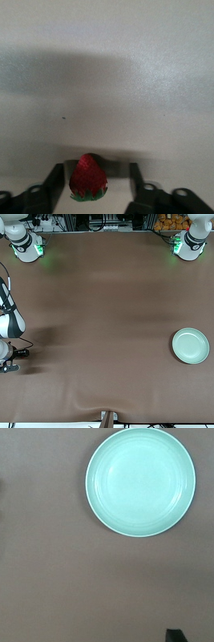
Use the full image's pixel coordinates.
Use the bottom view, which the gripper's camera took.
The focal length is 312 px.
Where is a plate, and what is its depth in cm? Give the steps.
Position in the image: (139, 481)
Edge pixels: (85, 482), (195, 482)
Span in pixels = 195 − 85 = 110 px
Actual span ≈ 20.0 cm
Distance from the camera = focal length × actual span / span in pixels = 312 × 20.0 / 110 = 56.7 cm
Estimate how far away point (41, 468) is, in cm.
58.6
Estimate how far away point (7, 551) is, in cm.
61.5
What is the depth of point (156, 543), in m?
0.606
